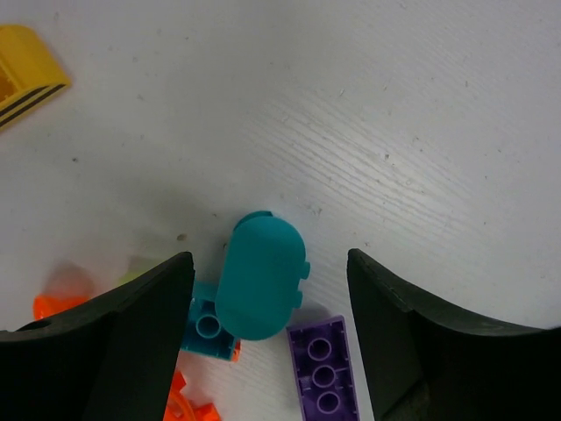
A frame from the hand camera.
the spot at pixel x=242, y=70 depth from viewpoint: 7.5 in.
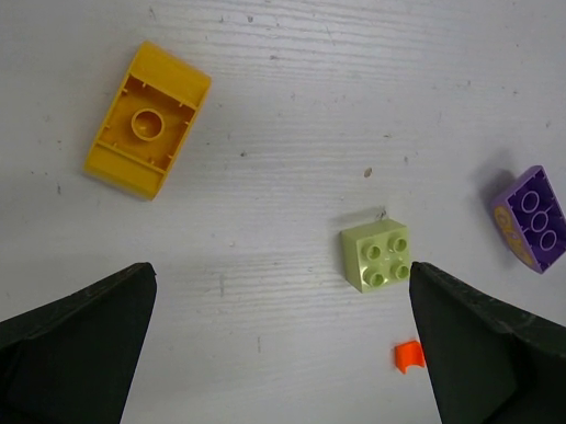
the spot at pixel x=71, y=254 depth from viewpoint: 7.9 in.
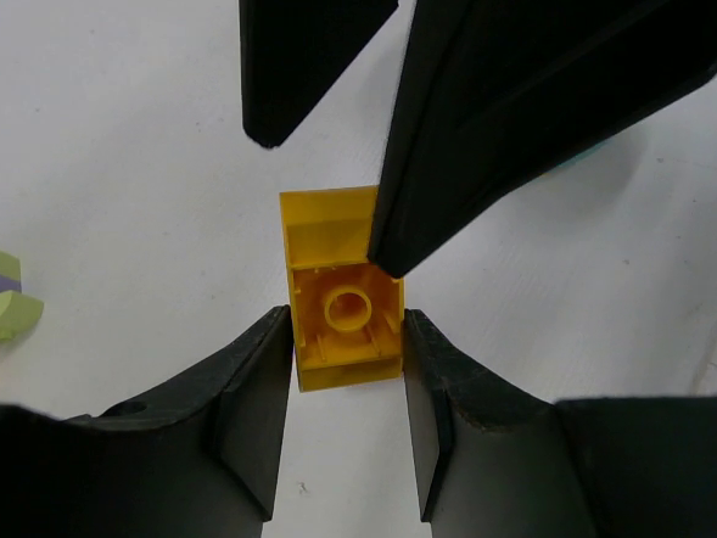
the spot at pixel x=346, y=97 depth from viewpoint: 15.1 in.
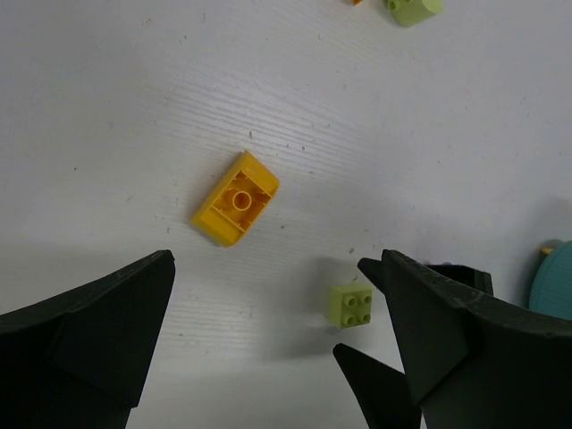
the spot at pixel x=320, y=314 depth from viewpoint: 11.8 in.
